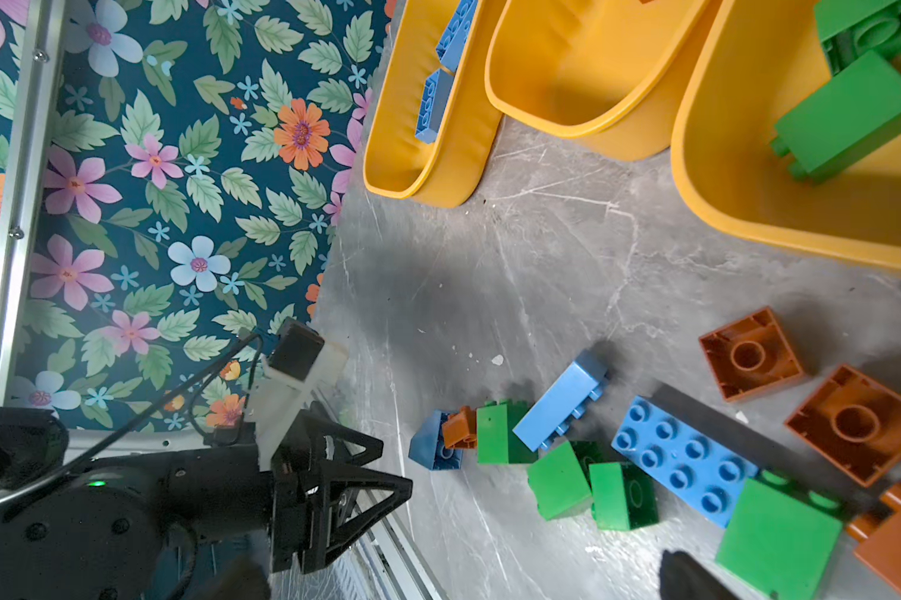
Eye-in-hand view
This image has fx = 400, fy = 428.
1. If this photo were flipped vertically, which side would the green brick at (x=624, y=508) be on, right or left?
right
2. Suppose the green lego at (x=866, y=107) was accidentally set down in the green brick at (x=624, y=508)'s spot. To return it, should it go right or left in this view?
right
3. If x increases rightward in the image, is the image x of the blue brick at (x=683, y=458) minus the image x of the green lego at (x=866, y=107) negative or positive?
negative
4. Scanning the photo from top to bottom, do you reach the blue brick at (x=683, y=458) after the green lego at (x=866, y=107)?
yes
